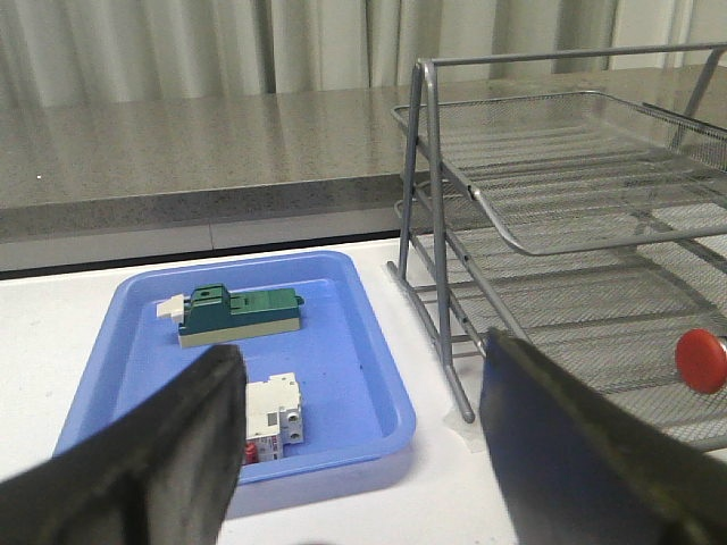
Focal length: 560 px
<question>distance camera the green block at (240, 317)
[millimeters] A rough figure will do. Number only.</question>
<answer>553</answer>
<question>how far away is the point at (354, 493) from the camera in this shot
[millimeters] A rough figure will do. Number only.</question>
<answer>395</answer>
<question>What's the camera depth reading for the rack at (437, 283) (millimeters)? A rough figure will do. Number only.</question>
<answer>478</answer>
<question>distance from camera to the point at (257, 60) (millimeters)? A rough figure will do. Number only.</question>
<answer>1121</answer>
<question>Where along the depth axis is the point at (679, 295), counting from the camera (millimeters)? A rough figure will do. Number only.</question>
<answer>575</answer>
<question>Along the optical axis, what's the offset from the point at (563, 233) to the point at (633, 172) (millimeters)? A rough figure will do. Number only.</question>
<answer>111</answer>
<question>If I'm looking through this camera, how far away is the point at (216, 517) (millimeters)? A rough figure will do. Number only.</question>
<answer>96</answer>
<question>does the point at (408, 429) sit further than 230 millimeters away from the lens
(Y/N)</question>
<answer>Y</answer>
